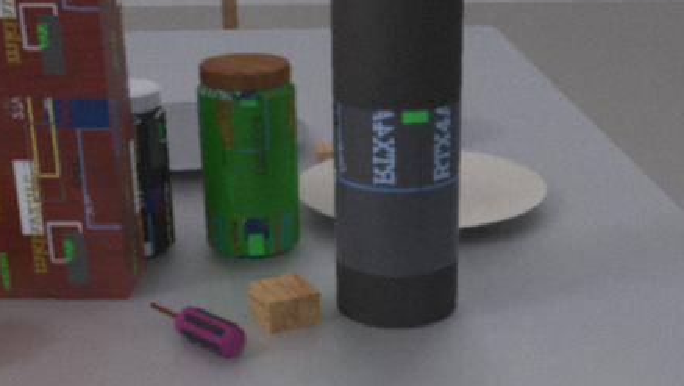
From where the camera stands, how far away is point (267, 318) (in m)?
0.788

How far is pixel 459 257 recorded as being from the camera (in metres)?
0.915

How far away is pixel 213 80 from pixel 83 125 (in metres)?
0.113

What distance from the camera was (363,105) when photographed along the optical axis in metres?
0.747

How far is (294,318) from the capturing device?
793mm

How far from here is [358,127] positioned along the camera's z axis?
0.754m

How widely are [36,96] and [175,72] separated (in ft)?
2.408

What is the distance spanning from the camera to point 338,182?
78.6 cm

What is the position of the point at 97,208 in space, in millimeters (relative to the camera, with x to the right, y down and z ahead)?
(-172, 12, 825)

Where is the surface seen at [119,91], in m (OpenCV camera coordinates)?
(-0.156, -0.071, 0.827)

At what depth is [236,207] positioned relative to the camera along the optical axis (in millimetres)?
898

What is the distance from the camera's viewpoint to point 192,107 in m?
1.311

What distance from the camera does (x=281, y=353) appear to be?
0.761 metres

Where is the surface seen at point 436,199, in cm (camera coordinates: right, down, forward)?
(6.4, 0.4, 76.9)
